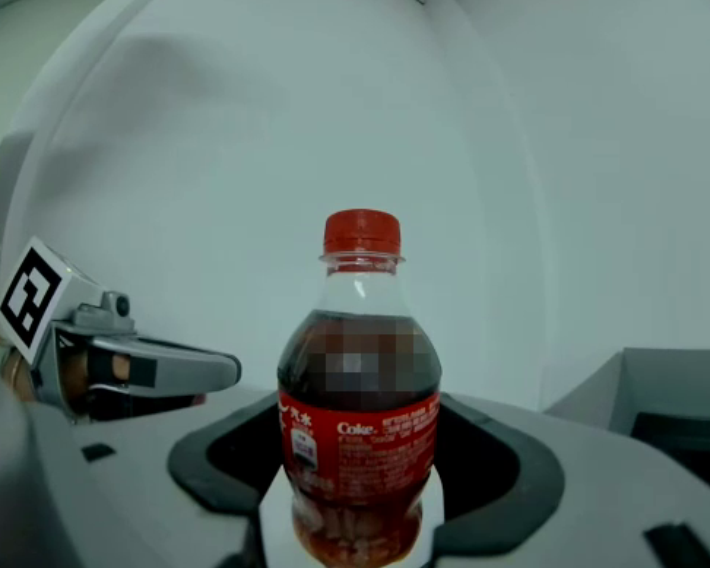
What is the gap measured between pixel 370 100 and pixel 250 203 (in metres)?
0.35

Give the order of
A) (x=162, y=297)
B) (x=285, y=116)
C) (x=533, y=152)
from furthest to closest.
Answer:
(x=533, y=152) → (x=285, y=116) → (x=162, y=297)

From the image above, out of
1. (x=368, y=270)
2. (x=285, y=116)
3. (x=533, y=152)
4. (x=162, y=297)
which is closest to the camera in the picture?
(x=368, y=270)

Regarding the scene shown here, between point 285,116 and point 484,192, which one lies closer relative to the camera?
point 285,116

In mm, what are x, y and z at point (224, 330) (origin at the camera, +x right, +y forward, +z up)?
(-168, 257, -59)

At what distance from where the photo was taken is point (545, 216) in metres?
0.40

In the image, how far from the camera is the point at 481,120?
508 mm

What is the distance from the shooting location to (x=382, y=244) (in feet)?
0.23

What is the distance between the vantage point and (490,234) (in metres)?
0.51

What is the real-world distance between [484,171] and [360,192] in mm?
408

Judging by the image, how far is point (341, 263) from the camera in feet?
0.24

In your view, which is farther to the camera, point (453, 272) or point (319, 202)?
point (453, 272)

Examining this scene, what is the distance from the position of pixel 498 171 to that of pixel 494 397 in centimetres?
59.8

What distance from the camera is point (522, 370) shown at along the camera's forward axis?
0.42 metres

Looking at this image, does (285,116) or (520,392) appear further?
(520,392)

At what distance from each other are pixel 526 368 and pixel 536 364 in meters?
0.03

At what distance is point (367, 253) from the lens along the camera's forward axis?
7.0 centimetres

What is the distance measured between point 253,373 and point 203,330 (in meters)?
0.09

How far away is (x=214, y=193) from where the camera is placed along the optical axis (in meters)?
0.26

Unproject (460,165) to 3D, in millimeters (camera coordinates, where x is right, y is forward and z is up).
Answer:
(280, 513, 319)

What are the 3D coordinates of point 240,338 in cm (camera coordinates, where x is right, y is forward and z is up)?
(-15.0, 26.6, -7.0)

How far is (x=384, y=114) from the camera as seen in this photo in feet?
1.32

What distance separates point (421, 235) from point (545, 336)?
368mm
